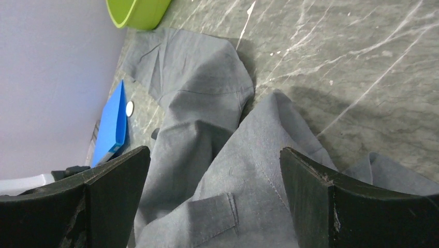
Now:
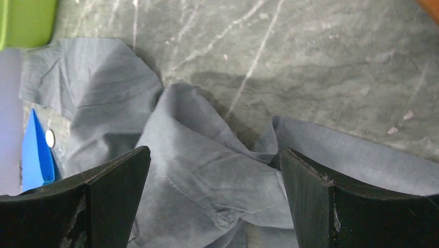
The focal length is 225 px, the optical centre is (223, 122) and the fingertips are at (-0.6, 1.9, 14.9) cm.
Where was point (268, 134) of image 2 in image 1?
[361, 168]
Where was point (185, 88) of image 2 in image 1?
[283, 99]
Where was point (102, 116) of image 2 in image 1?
[195, 103]
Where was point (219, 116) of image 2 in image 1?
[313, 135]
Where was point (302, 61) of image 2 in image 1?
[421, 107]
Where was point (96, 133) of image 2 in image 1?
[189, 117]
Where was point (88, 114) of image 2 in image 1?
[185, 98]
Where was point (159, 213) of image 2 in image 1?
[259, 211]
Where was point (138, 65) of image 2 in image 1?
[238, 68]
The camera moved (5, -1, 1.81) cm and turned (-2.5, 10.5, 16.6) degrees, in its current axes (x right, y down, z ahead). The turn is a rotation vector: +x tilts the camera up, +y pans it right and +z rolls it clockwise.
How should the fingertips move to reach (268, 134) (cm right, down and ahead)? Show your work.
Same point in image 1: (361, 168)
Lens distortion: small
Without the rotation = (361, 168) rotated by (2.5, -10.5, -16.6) degrees = (315, 123)
Shift in x = 315 − 268 = 47 px
Pixels from centre = 315 − 223 = 92 px
Depth = (focal length × move right − pixels from centre × move ahead) / shift = (225 × 5 − 92 × 1.81) / 47 = (1125 − 166.52) / 47 = 958.48 / 47 = 20.4 cm
Right of the camera = (x − centre x) × depth / focal length = (268 − 223) × 20.4 / 225 = 4.1 cm
Down from the camera = (y − centre y) × depth / focal length = (134 − 122) × 20.4 / 225 = 1.1 cm
Offset = (right, down, depth) − fingertips = (4.1, 1.1, 20.4) − (-0.6, 1.9, 14.9) = (4.7, -0.8, 5.5) cm
Between the fingers? no
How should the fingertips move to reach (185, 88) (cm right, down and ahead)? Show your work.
Same point in image 1: (283, 99)
Lens distortion: small
Without the rotation = (283, 99) rotated by (2.5, -10.5, -16.6) degrees = (231, 80)
Shift in x = 231 − 185 = 46 px
Pixels from centre = 231 − 223 = 8 px
Depth = (focal length × move right − pixels from centre × move ahead) / shift = (225 × 5 − 8 × 1.81) / 46 = (1125 − 14.48) / 46 = 1110.52 / 46 = 24.1 cm
Right of the camera = (x − centre x) × depth / focal length = (185 − 223) × 24.1 / 225 = -4.1 cm
Down from the camera = (y − centre y) × depth / focal length = (88 − 122) × 24.1 / 225 = -3.6 cm
Offset = (right, down, depth) − fingertips = (-4.1, -3.6, 24.1) − (-0.6, 1.9, 14.9) = (-3.5, -5.5, 9.2) cm
Between the fingers? no
